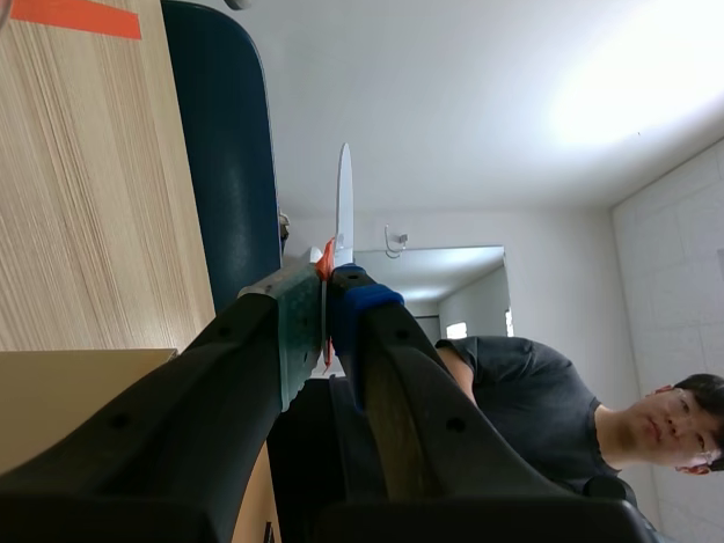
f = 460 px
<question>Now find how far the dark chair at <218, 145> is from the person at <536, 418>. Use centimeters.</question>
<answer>82 cm.</answer>
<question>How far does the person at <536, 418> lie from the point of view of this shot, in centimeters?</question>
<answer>95 cm.</answer>
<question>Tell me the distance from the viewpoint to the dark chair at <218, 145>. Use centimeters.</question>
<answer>53 cm.</answer>
